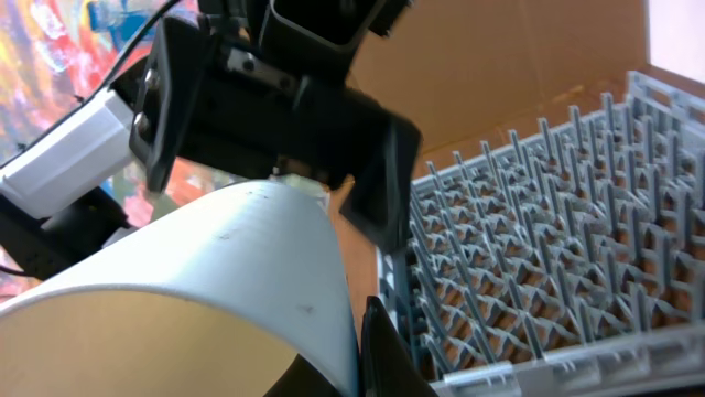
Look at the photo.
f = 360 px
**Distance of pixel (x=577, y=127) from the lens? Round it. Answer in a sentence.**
Its depth is about 64 centimeters.

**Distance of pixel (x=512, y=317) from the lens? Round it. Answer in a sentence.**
Its depth is about 47 centimeters.

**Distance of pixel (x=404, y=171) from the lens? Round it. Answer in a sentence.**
Its depth is about 18 centimeters.

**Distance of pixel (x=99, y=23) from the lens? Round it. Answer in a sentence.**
Its depth is about 82 centimeters.

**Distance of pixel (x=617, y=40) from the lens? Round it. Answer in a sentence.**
Its depth is about 77 centimeters.

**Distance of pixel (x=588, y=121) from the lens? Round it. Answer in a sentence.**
Its depth is about 64 centimeters.

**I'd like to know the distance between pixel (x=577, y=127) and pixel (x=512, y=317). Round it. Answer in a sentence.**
The distance is about 39 centimeters.

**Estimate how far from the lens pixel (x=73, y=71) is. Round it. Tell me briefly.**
Looks like 87 centimeters.

